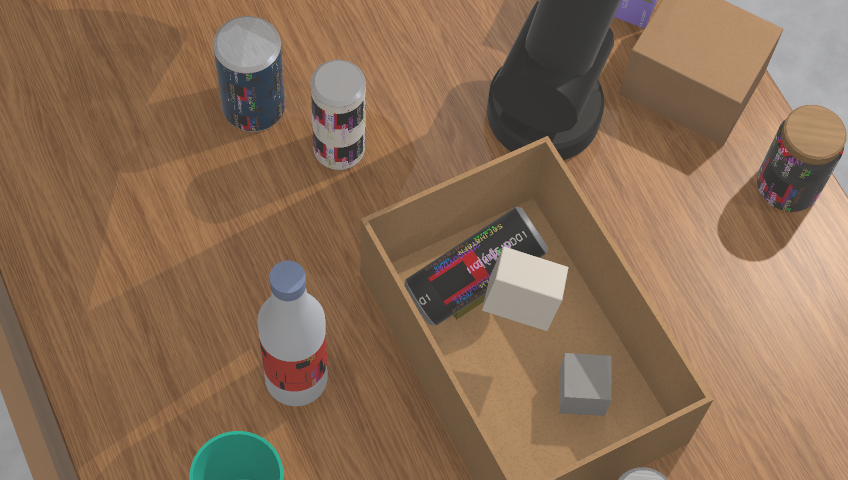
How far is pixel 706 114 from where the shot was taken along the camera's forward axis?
5.407 feet

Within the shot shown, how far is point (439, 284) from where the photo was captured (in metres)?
1.504

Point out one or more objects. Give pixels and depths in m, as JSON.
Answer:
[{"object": "block", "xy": [585, 384], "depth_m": 1.507}]

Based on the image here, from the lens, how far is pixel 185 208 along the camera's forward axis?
1.624 metres

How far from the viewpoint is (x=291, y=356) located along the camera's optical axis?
142.1 cm

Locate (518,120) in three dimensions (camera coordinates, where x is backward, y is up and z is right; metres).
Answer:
(-1.622, 0.121, 0.095)

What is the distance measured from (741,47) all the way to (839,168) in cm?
103.9

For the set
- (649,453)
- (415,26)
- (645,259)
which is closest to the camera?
(649,453)

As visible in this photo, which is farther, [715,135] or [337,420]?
[715,135]

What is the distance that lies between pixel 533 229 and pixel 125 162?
438mm

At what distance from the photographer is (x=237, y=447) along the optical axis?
56.84 inches

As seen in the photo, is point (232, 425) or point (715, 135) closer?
point (232, 425)

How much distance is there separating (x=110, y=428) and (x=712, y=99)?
26.62 inches

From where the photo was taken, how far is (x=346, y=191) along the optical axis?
1639 millimetres

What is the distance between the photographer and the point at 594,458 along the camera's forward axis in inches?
55.07

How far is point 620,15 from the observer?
173.8cm

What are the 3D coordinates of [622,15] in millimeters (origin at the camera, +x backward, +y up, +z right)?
(-1737, 242, 214)

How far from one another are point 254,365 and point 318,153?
0.231 metres
